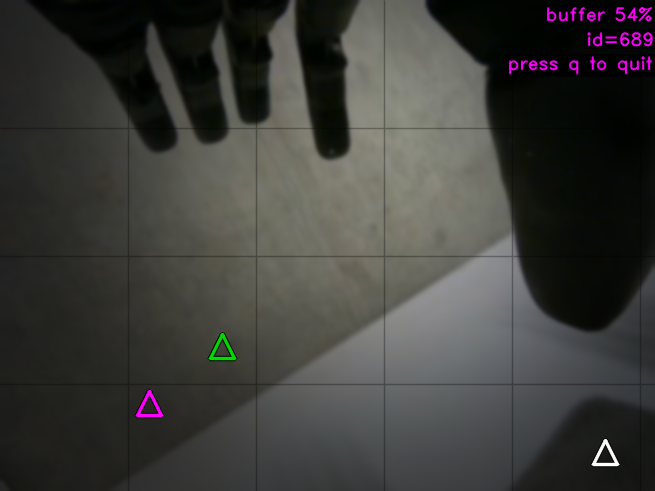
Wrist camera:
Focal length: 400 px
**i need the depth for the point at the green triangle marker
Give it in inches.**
25.6

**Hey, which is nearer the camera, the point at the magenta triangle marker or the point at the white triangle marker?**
point at the white triangle marker

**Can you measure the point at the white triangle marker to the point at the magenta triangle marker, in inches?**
23.3

